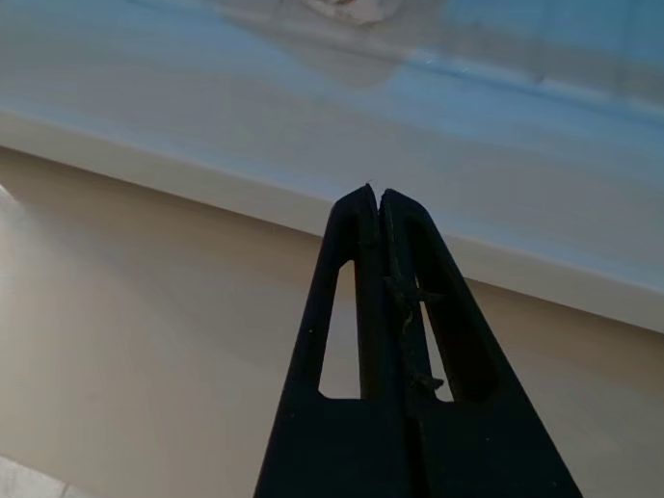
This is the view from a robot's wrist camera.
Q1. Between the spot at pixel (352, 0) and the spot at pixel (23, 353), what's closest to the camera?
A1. the spot at pixel (352, 0)

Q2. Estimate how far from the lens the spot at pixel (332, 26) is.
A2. about 0.220 m

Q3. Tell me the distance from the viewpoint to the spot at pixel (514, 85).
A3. about 0.208 m

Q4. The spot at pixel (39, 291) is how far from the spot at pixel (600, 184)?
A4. about 0.212 m

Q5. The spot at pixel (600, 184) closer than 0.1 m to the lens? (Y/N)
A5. N

